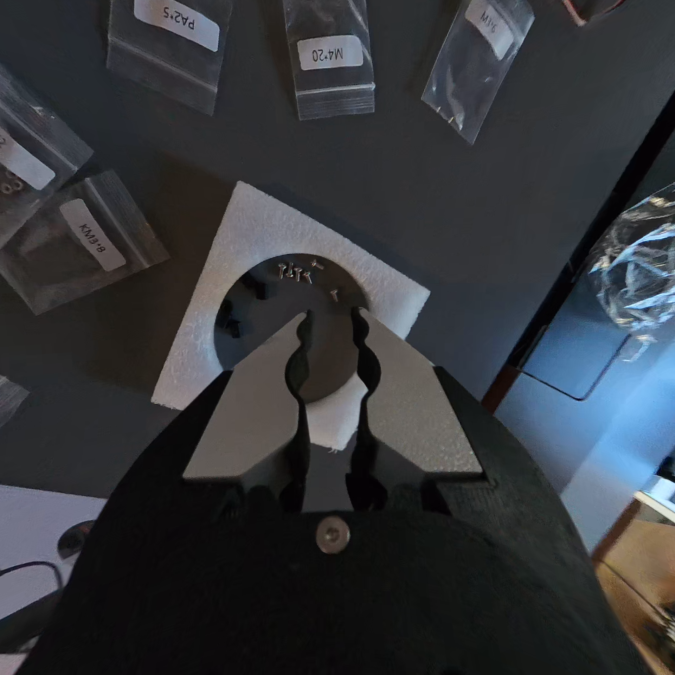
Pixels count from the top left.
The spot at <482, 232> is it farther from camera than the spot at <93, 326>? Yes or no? yes
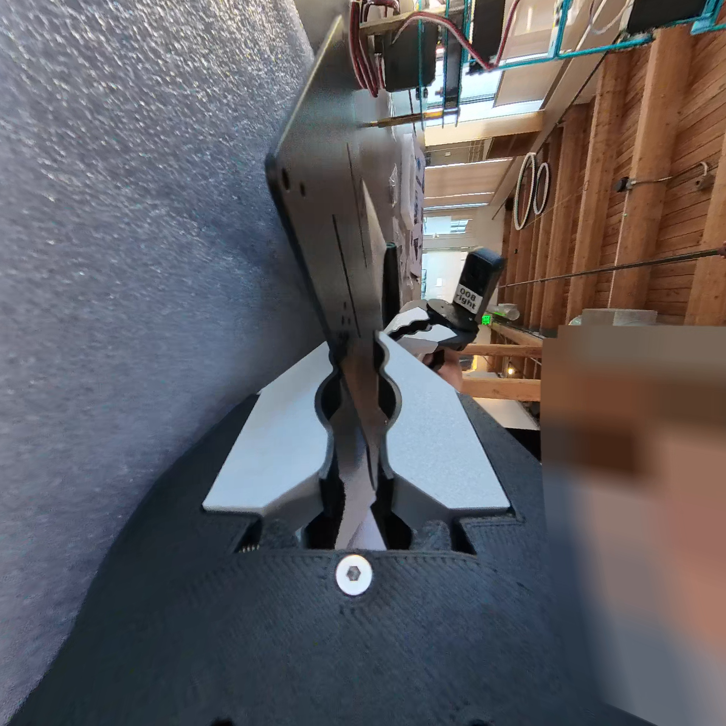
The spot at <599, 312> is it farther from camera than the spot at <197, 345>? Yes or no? yes
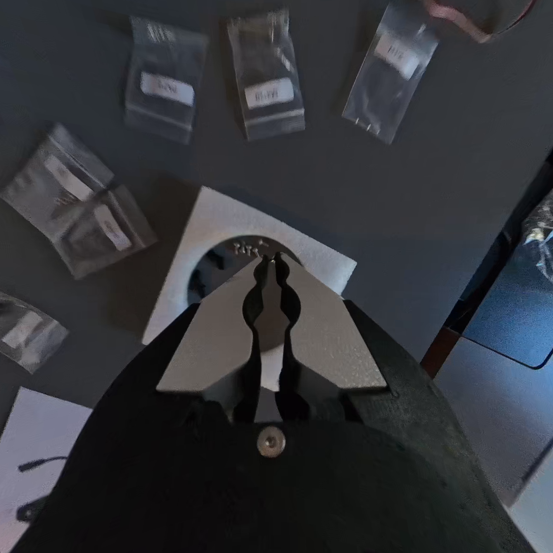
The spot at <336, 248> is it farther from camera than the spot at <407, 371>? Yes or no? yes
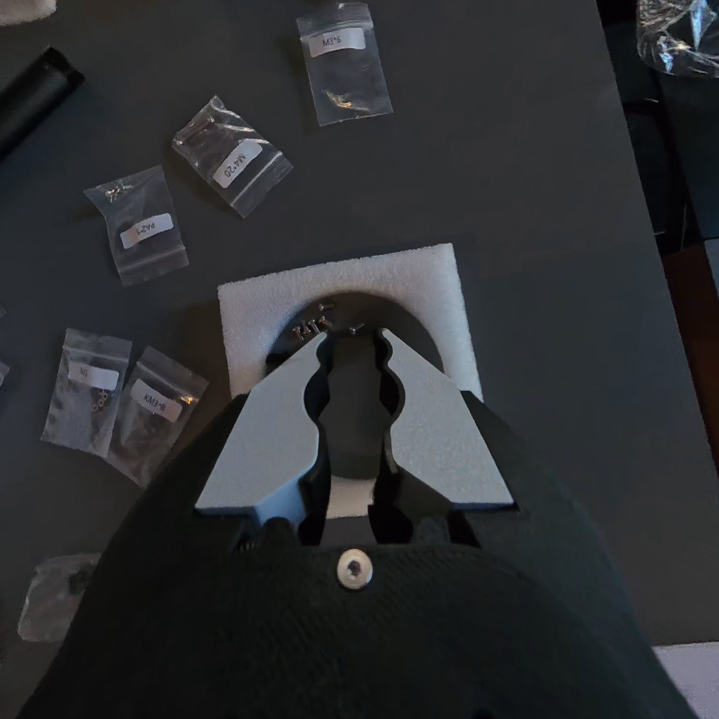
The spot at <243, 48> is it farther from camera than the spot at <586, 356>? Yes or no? yes
